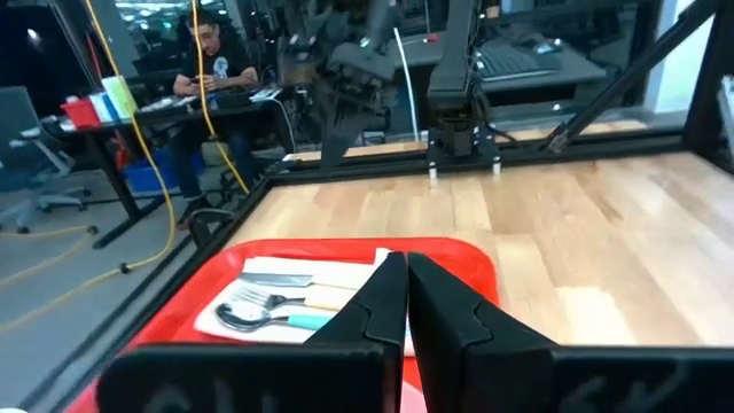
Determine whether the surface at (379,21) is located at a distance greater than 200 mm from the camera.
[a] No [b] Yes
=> [b] Yes
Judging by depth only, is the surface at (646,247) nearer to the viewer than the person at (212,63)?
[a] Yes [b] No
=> [a] Yes
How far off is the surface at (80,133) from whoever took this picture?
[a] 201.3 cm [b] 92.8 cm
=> [a] 201.3 cm
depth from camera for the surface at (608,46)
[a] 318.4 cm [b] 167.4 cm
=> [a] 318.4 cm
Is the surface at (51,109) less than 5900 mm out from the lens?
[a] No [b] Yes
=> [b] Yes
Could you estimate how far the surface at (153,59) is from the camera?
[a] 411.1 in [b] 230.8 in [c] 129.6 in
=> [c] 129.6 in
